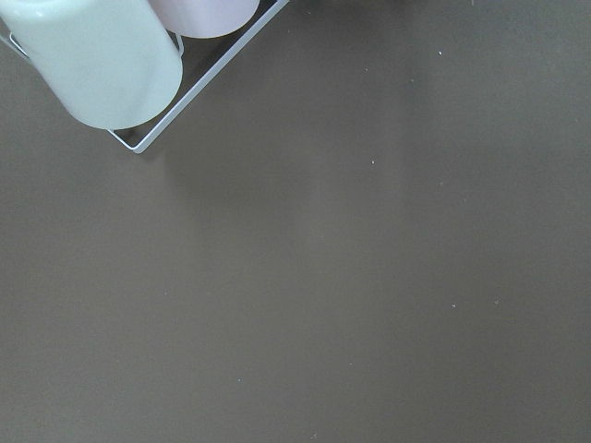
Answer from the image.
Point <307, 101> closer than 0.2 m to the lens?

No.

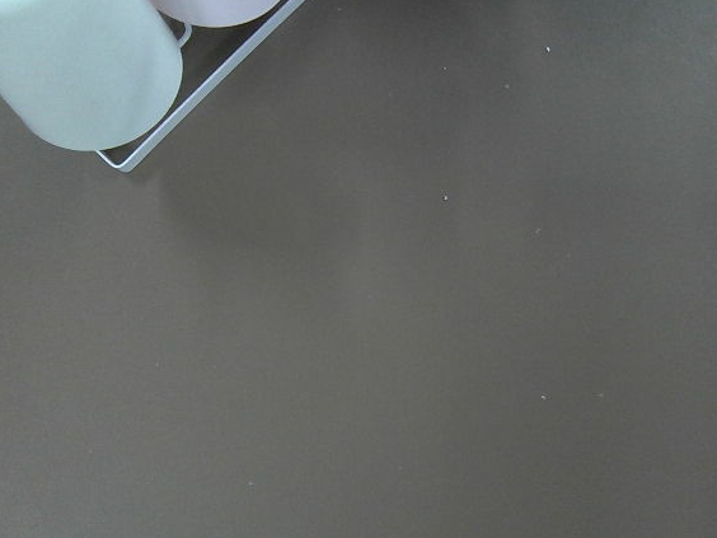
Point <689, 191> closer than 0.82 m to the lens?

Yes.

